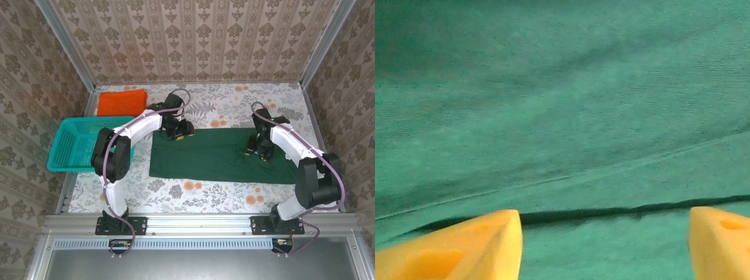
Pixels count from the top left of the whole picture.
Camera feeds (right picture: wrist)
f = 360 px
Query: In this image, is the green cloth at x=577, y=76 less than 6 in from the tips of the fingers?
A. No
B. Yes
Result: B
